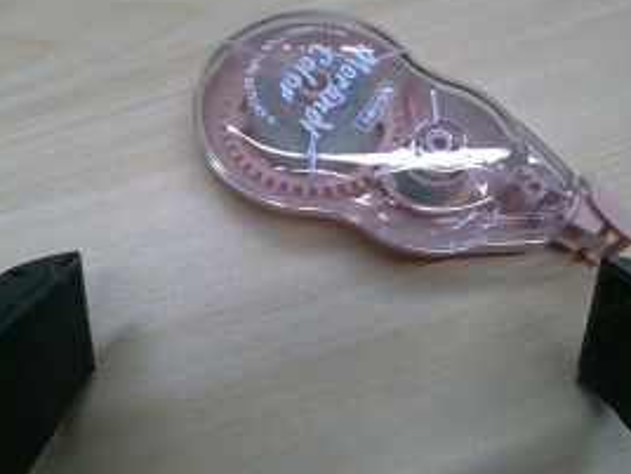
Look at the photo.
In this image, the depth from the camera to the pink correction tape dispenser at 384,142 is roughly 10.6 cm.
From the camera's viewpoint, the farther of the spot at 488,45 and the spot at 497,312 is the spot at 488,45.
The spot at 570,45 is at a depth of 14.1 cm.
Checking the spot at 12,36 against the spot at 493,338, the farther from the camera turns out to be the spot at 12,36.
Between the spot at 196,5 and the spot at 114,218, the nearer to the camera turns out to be the spot at 114,218.
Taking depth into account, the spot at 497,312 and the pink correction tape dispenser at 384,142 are 4.2 cm apart.
